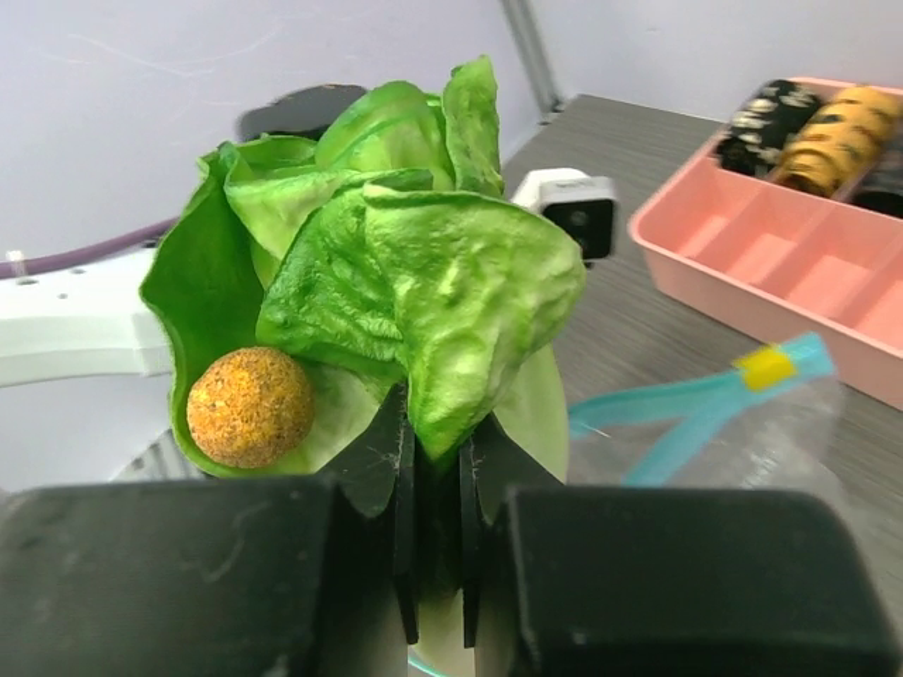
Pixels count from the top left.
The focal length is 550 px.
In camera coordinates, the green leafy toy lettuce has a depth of 0.108 m.
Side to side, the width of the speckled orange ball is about 0.028 m.
